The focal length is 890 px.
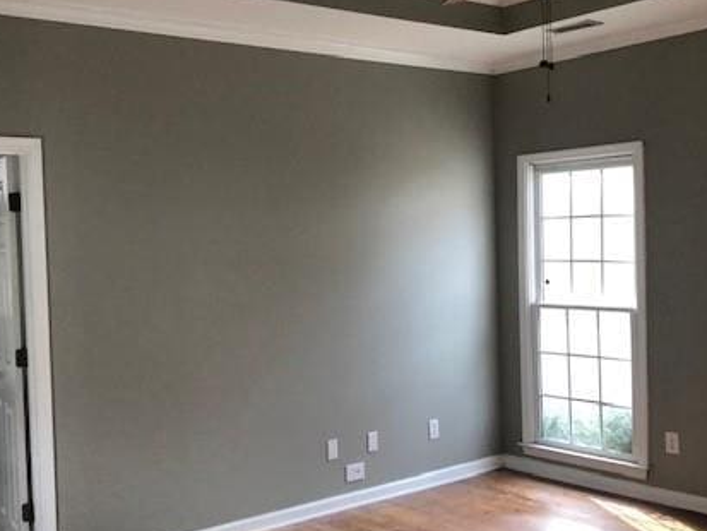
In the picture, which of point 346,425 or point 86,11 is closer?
point 86,11

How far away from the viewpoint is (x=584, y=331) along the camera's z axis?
215 inches

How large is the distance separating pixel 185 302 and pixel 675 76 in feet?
9.51

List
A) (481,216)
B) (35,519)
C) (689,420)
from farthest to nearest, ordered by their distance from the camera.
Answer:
(481,216)
(689,420)
(35,519)

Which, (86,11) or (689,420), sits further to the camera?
(689,420)

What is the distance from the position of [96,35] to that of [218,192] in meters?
0.97

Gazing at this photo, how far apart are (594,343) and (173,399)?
8.39 ft

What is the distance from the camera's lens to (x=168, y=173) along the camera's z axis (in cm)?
441

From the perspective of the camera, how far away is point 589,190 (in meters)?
5.44

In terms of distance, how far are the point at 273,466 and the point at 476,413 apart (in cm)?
160

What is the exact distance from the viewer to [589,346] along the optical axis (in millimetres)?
5434

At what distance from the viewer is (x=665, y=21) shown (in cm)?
482

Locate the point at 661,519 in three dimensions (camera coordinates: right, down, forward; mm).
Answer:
(1640, 1354, 4783)

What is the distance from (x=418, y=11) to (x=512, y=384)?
8.38ft

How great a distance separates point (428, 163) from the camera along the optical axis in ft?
18.2

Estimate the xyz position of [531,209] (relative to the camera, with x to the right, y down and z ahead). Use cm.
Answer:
(114, -36, 574)

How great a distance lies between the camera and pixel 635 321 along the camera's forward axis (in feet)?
16.8

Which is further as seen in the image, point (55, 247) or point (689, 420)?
point (689, 420)

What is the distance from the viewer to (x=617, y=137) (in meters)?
5.17

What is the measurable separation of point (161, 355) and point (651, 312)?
8.90 ft

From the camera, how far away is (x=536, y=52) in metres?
5.45

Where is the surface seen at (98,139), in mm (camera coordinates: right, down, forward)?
(-1208, -596, 4181)

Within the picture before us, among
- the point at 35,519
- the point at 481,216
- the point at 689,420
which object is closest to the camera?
the point at 35,519
